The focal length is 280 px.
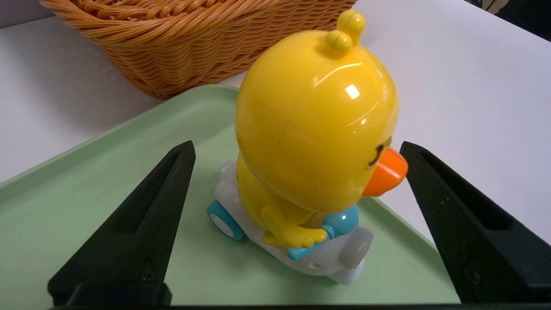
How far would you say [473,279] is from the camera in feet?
0.253

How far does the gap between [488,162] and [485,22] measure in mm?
262

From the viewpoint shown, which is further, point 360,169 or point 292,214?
point 292,214

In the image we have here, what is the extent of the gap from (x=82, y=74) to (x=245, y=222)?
0.194 m

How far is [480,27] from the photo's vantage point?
14.21 inches

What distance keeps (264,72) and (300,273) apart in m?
0.117

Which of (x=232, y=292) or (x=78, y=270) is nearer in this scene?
(x=78, y=270)

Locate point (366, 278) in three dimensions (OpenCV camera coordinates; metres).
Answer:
(0.052, 0.069, 0.156)

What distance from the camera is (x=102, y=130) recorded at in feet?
0.640

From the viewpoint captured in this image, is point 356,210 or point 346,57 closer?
point 346,57

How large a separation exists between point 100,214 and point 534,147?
1.119 ft

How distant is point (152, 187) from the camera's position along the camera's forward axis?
0.298 ft

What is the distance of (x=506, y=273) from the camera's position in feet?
0.216

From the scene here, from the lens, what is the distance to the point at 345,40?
0.069 meters

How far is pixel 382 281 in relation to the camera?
0.157 m

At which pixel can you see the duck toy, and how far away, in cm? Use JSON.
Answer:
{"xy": [314, 142], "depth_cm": 7.4}

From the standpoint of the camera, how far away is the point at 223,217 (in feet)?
0.472

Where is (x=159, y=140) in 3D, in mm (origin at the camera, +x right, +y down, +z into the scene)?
(-80, -12, 193)
